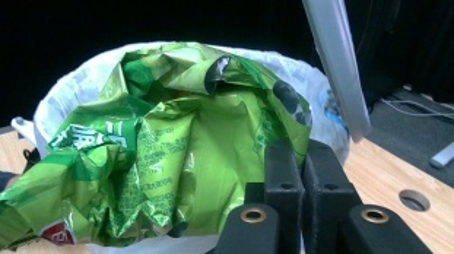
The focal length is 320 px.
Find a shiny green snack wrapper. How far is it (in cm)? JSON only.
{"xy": [151, 164], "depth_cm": 9.7}
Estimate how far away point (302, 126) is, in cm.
10.1
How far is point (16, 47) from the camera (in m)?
1.151
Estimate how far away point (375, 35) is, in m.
1.698
